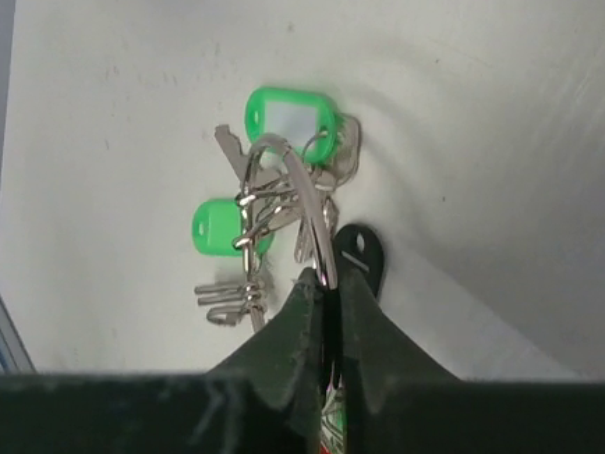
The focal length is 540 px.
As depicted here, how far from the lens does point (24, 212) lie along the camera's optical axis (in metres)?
0.41

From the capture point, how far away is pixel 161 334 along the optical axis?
269 mm

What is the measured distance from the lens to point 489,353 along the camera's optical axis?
138 mm

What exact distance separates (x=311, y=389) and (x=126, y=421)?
0.04 meters

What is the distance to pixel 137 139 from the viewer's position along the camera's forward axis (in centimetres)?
27.0

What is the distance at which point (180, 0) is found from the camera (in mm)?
231

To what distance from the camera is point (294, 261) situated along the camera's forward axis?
0.19 meters

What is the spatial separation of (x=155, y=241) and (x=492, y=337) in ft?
0.58

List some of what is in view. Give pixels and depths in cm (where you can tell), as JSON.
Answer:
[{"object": "dark tag", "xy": [360, 258], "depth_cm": 16.4}, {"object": "table", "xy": [562, 89], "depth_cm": 11.8}, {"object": "keyring", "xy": [307, 188]}]

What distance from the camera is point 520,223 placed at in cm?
12.8

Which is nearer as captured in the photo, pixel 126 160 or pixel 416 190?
pixel 416 190

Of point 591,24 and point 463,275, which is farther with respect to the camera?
point 463,275

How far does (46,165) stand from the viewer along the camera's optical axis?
36.7 cm

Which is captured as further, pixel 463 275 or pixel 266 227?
pixel 266 227

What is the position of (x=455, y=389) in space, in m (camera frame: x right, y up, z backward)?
(0.010, -0.010, -0.034)

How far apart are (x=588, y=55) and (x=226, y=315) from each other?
162 millimetres

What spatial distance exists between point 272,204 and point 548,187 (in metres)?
0.10

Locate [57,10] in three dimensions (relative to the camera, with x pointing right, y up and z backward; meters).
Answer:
(-0.147, 0.131, -0.332)
